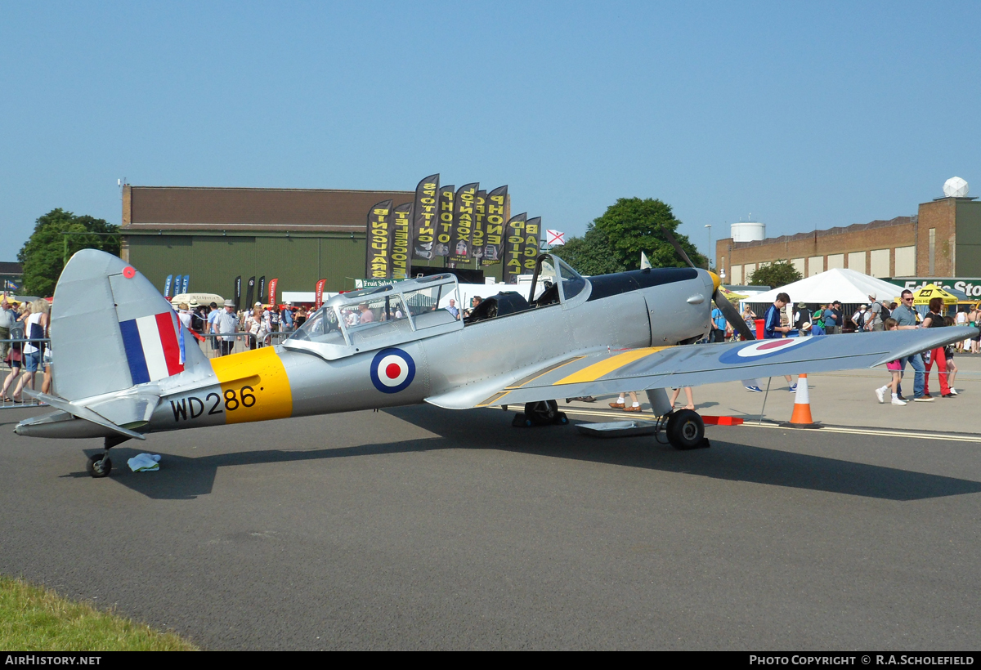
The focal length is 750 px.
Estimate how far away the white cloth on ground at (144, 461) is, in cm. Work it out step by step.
Edges: (127, 461), (159, 460)
Actual size ≈ 32.2 cm
Apparent size = √((159 − 127)² + (461 − 460)²) = 32 px
Distance from the camera = focal length × actual size / apparent size = 750 × 32.2 / 32 = 754.7 cm
